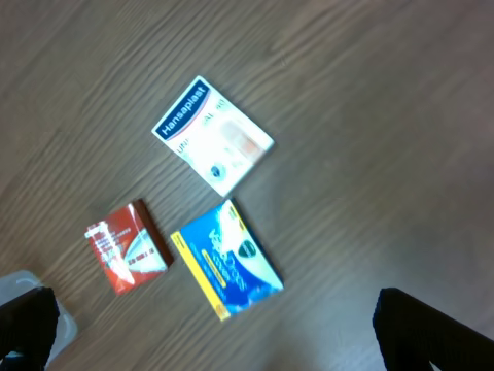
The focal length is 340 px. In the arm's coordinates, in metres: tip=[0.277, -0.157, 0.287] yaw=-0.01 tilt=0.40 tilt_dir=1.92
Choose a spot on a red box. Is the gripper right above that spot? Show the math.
Red box: at (126, 241)
Spot straight below the gripper: (249, 199)
Offset right in the image: about -0.139 m
Offset up in the image: about -0.049 m
Image right, in the arm's axes = (cos(yaw), sin(yaw)) = (cos(-0.01), sin(-0.01)) = (1.000, -0.010)
Image up, in the arm's axes = (-sin(yaw), cos(yaw)) = (0.010, 1.000)
Move = offset right * image right + offset up * image up = -0.139 * (1.000, -0.010) + (-0.049) * (0.010, 1.000) = (-0.139, -0.048) m
Target = tip + move = (0.277, -0.157) + (-0.139, -0.048) = (0.138, -0.205) m
Length of the move = sqrt((-0.139)^2 + (-0.048)^2) = 0.147 m
Lined up (within 0.02 m)? 0.147 >= 0.02, so no
